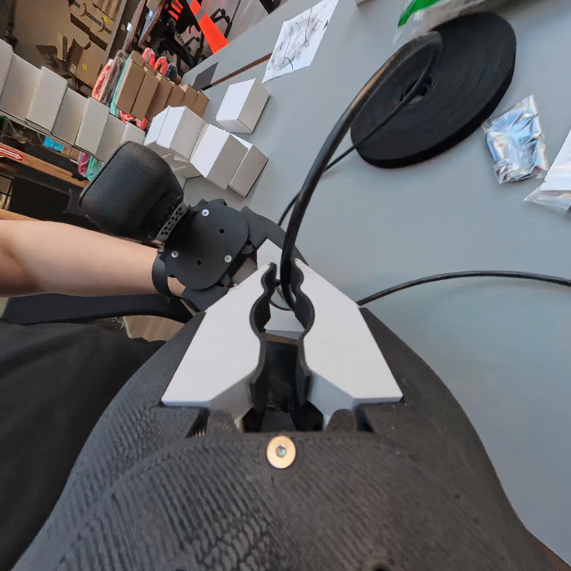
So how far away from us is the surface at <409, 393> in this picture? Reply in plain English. Estimated at 65 mm.
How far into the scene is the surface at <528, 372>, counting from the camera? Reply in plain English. 207 mm or so.
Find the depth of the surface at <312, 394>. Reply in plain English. About 71 mm from the camera.
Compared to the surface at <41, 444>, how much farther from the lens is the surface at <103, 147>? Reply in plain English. Estimated 633 mm.
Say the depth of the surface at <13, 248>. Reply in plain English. Depth: 263 mm.
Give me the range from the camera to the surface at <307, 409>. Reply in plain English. Maybe 357 mm.
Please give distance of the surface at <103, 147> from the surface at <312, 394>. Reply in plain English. approx 1078 mm
